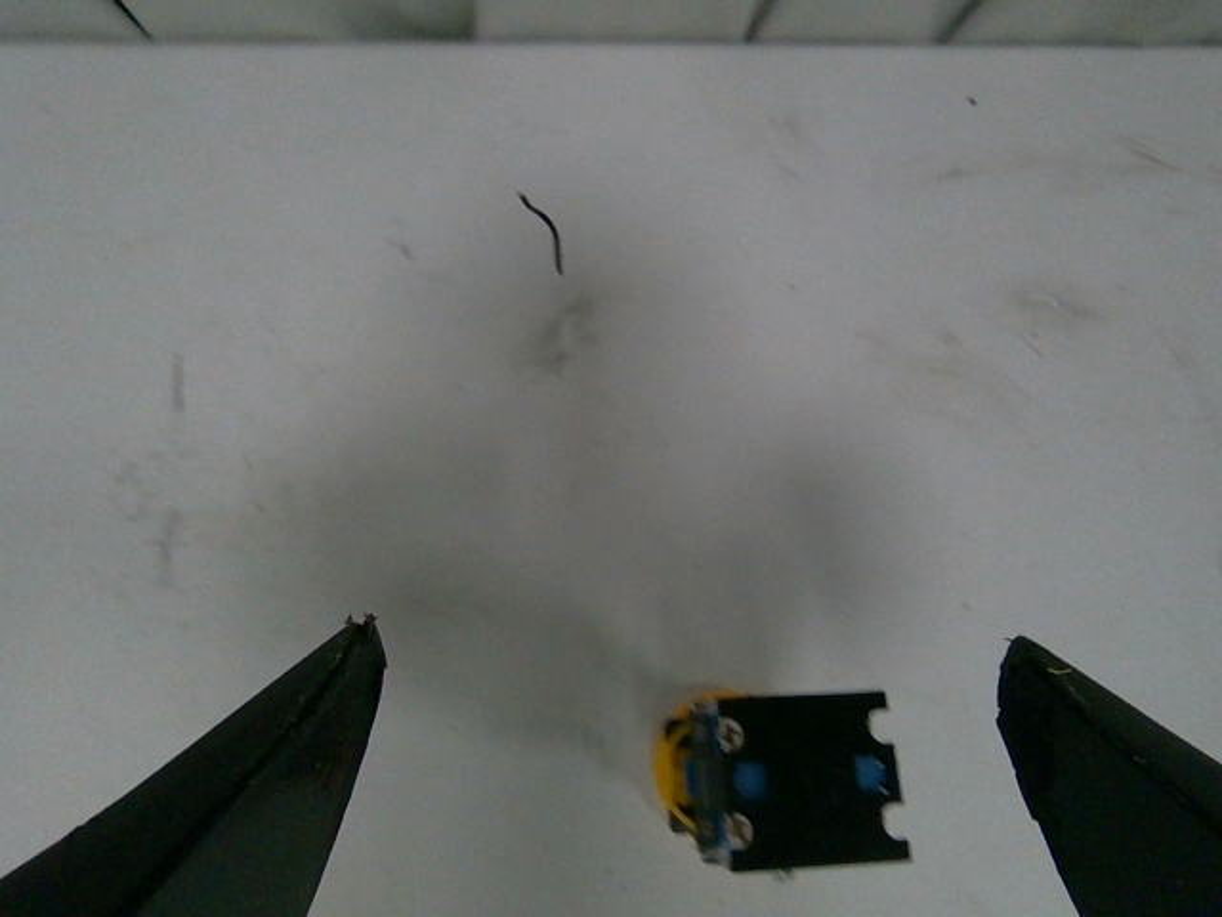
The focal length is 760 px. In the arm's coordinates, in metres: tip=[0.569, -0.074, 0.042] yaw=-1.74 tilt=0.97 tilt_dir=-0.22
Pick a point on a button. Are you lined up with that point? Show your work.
Button: pixel (753, 780)
Going straight down, the gripper lands at: (603, 729)
Offset right in the picture ≈ 0.021 m
Offset up in the picture ≈ -0.017 m
Picture right, in the arm's axes = (cos(yaw), sin(yaw)) = (cos(-1.74), sin(-1.74)) = (-0.168, -0.986)
Picture up, in the arm's axes = (-sin(yaw), cos(yaw)) = (0.986, -0.168)
Move = offset right × picture right + offset up × picture up = 0.021 × (-0.168, -0.986) + (-0.017) × (0.986, -0.168) = (-0.020, -0.018) m
Goal = tip + move = (0.569, -0.074) + (-0.020, -0.018) = (0.549, -0.092) m
Length of the move = √((-0.020)² + (-0.018)²) = 0.027 m
Lined up (within 0.02 m)? 0.027 ≥ 0.02, so no
